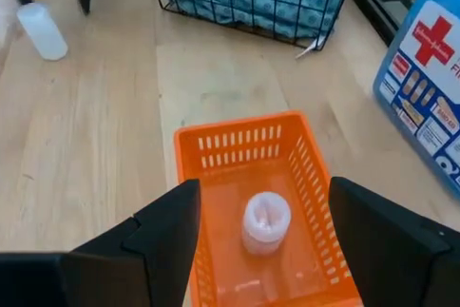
> Width across the white round vial at (267, 216), please. Reply in plain English.
In reality, the white round vial at (267, 216) is 32 millimetres wide.
> What's the actual width across the small white vial at (35, 18)? Reply in plain English.
In reality, the small white vial at (35, 18) is 32 millimetres wide.
> Measure how far the orange tray at (250, 156) and the white round vial at (267, 216) are from each other. Reply in plain English.
The real-world distance between the orange tray at (250, 156) and the white round vial at (267, 216) is approximately 81 millimetres.
